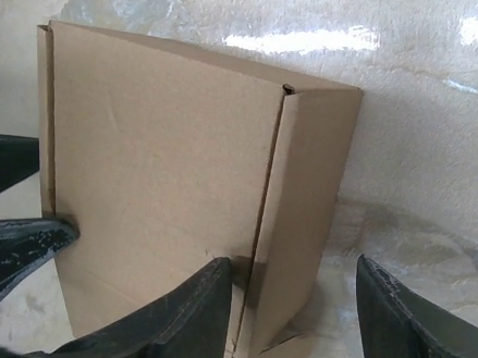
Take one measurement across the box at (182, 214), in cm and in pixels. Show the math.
True size ≈ 12.5 cm
Opposite edges: (41, 185), (324, 244)
Size in the image = sqrt((324 - 41)^2 + (244 - 185)^2) = 289 px
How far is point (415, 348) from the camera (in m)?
0.08
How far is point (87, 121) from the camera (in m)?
0.16
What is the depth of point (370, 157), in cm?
17.9
